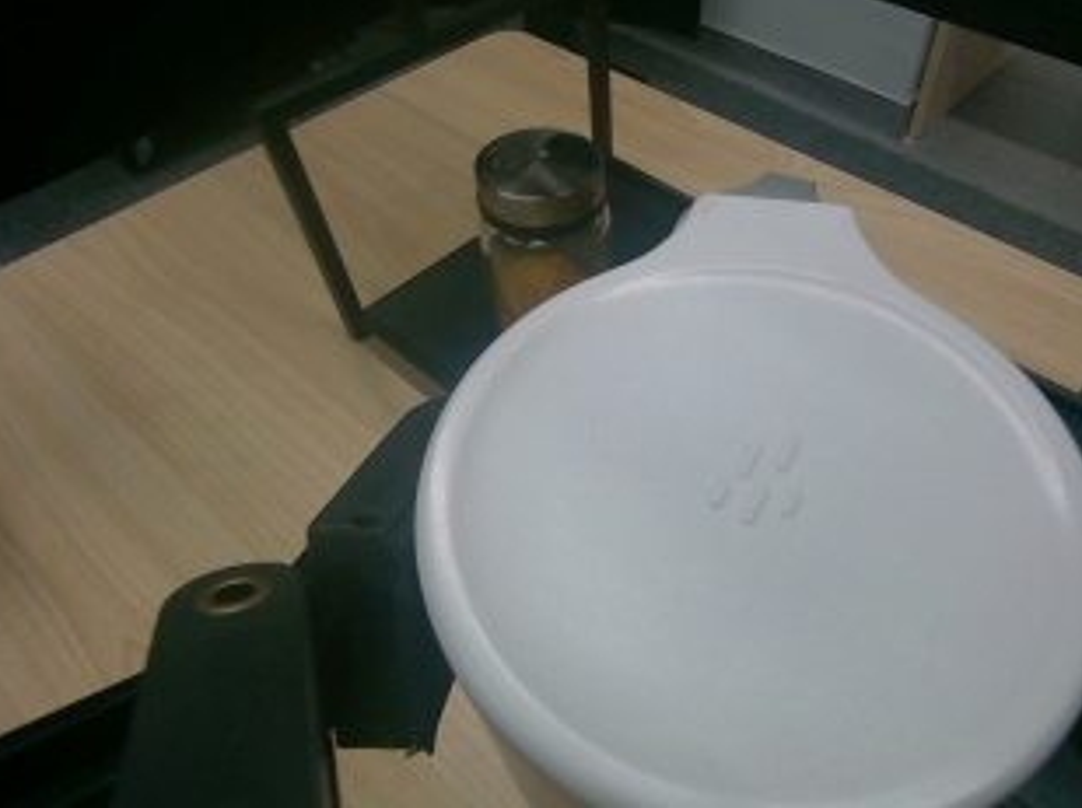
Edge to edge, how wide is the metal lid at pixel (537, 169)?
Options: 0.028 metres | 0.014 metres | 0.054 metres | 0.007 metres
0.054 metres
